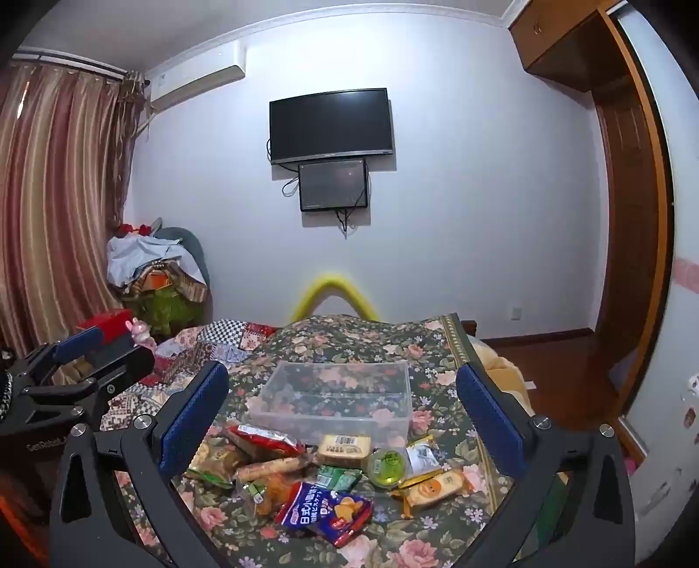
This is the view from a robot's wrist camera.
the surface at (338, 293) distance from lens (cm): 171.3
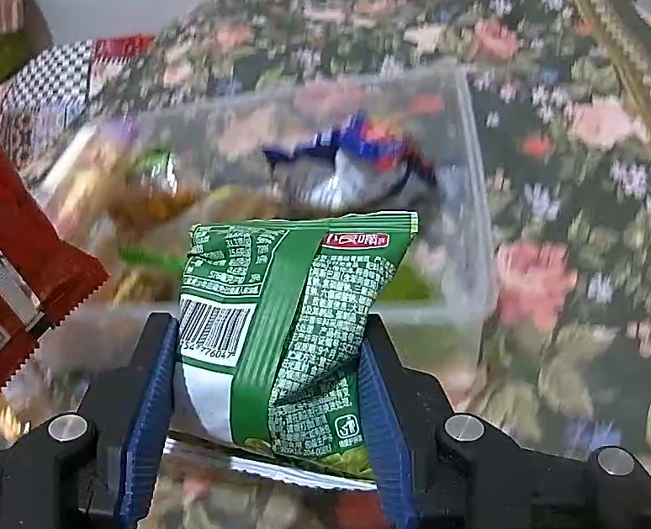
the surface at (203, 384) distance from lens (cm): 10.7
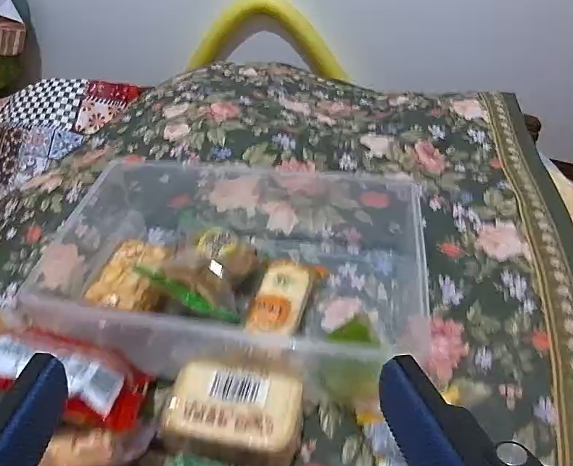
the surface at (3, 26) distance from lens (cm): 121.7
